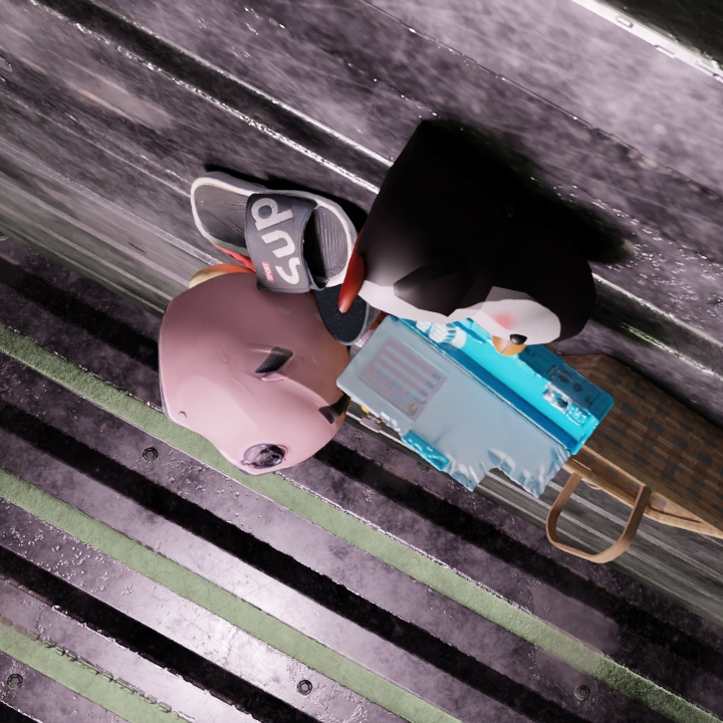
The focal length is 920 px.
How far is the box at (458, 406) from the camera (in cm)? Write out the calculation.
Edges: (381, 322), (566, 462)
Physical size ≈ 21.6 cm
Size in pixels = sqrt((566 - 381)^2 + (462 - 322)^2) = 232 px
Distance = focal length * physical size / size in pixels = 920 * 21.6 / 232 = 85.7 cm
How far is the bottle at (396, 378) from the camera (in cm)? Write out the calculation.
Edges: (375, 353), (429, 400)
Physical size ≈ 8.6 cm
Size in pixels = sqrt((429 - 375)^2 + (400 - 353)^2) = 72 px
Distance = focal length * physical size / size in pixels = 920 * 8.6 / 72 = 109.9 cm
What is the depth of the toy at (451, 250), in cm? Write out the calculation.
Edges: (365, 219), (596, 295)
Physical size ≈ 18.3 cm
Size in pixels = sqrt((596 - 365)^2 + (295 - 219)^2) = 243 px
Distance = focal length * physical size / size in pixels = 920 * 18.3 / 243 = 69.3 cm
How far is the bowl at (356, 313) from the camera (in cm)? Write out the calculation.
Edges: (313, 292), (370, 332)
Physical size ≈ 7.6 cm
Size in pixels = sqrt((370 - 313)^2 + (332 - 292)^2) = 70 px
Distance = focal length * physical size / size in pixels = 920 * 7.6 / 70 = 99.9 cm
